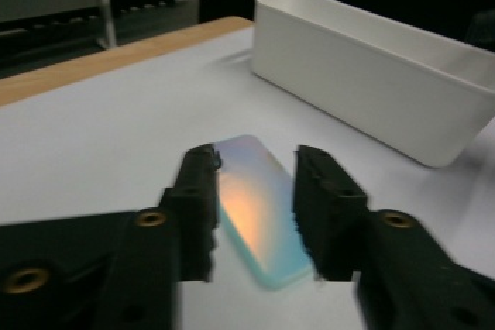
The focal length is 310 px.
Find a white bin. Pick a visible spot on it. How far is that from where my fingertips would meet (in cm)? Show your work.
Where the fingertips would meet: at (253, 181), depth ~ 11.4 cm
White bin: at (416, 86), depth ~ 28.0 cm
Forward = object depth - fingertip depth = 28.0 - 11.4 = 16.6 cm
Right of the fingertips ~ 16.5 cm
Down from the fingertips ~ -7.6 cm
Straight-line distance = sqrt(forward**2 + right**2 + down**2) = sqrt(16.6**2 + 16.5**2 + (-7.6)**2) = 24.6 cm
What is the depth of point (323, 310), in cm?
19.9
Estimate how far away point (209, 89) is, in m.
0.384
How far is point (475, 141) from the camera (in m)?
0.359
